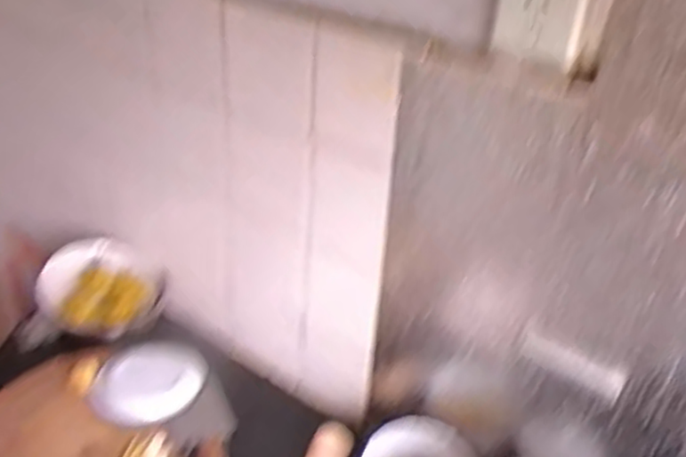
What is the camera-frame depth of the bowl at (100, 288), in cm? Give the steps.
Edges: (35, 288), (164, 288)
Actual size parallel to the image plane ≈ 21.1 cm
Size in the image = 164 - 35 = 129 px
Focal length ≈ 710 px
Distance = focal length × actual size / size in the image = 710 × 21.1 / 129 = 116.1 cm
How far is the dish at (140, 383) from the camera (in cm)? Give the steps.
Edges: (93, 383), (204, 383)
Actual size parallel to the image plane ≈ 15.4 cm
Size in the image = 204 - 93 = 111 px
Distance = focal length × actual size / size in the image = 710 × 15.4 / 111 = 98.5 cm
